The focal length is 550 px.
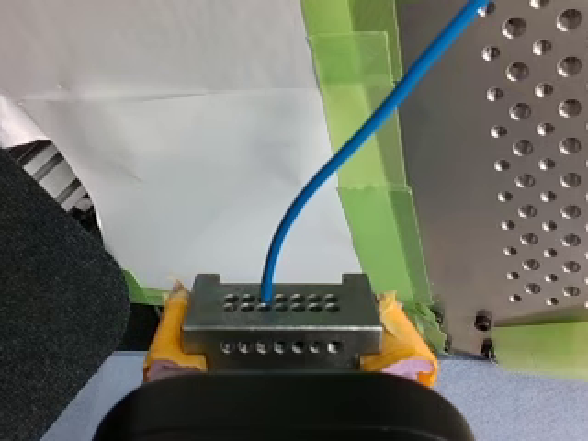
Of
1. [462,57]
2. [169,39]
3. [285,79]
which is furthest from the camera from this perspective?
[169,39]

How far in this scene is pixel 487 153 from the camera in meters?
0.28

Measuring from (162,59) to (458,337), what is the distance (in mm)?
266

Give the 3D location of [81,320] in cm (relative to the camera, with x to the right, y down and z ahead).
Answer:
(-18.6, 8.8, 47.5)

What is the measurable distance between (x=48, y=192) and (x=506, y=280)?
38.0 cm

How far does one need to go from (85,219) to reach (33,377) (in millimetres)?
165

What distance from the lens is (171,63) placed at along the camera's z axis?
32.5 centimetres

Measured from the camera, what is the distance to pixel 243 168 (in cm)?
35.5

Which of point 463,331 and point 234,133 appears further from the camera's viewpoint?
point 463,331

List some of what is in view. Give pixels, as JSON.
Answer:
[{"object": "blue cable", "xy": [318, 180]}]

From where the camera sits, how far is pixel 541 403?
40.0cm

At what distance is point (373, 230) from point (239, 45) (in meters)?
0.14

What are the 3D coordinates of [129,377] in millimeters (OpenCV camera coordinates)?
(-150, 143, 496)

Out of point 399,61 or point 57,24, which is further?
point 57,24

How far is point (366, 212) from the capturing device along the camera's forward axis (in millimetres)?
335

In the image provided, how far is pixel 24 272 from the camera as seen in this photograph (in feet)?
1.46

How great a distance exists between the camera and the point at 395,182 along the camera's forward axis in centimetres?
31.1

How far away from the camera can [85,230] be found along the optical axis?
0.49m
